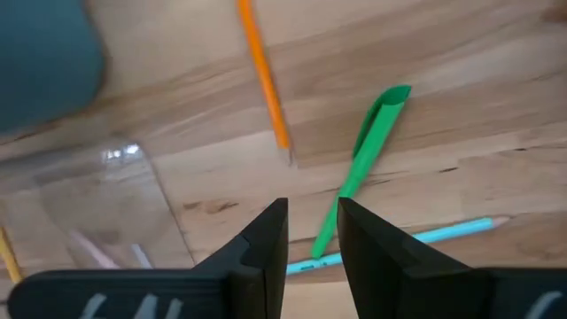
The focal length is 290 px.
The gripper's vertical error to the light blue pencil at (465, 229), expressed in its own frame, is 53 millimeters down.
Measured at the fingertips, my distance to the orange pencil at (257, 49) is 118 millimeters.
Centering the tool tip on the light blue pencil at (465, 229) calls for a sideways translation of 106 millimeters to the right.
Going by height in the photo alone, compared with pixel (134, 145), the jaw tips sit lower.
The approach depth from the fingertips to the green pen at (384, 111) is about 75 millimeters.
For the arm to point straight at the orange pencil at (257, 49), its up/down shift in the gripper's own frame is 58 millimeters up.
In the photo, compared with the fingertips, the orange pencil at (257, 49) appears higher.
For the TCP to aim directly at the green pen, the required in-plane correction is 46 millimeters to the right and 23 millimeters up.
